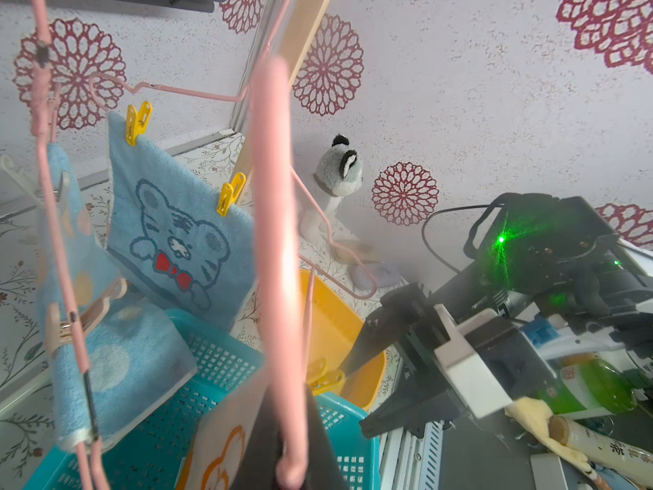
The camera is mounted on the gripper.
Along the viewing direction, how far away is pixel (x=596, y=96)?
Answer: 22.3 inches.
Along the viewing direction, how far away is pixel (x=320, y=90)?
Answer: 28.8 inches.
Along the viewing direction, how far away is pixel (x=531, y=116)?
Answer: 23.8 inches.
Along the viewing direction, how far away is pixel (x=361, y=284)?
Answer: 27.6 inches.
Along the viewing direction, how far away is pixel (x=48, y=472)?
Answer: 8.4 inches.
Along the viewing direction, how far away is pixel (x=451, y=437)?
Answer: 23.8 inches.
